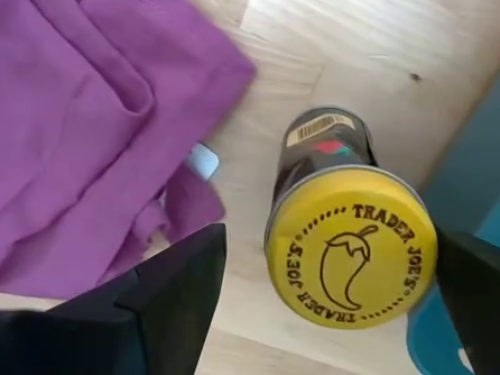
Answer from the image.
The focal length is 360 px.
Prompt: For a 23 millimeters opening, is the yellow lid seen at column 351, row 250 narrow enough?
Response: no

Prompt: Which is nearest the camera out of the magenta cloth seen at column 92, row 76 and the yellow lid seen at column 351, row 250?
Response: the yellow lid

